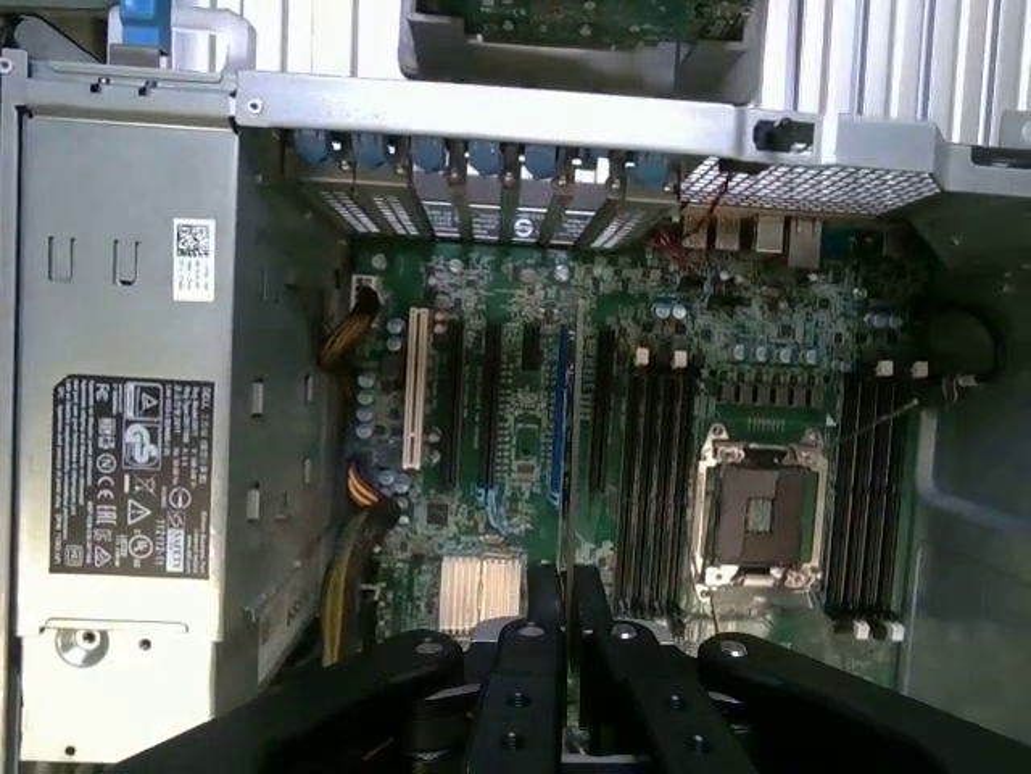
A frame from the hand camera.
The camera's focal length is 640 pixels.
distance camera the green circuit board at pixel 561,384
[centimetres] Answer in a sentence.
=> Its depth is about 35.1 cm.
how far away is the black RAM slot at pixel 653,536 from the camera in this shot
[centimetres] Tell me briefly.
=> About 35.6 cm from the camera.
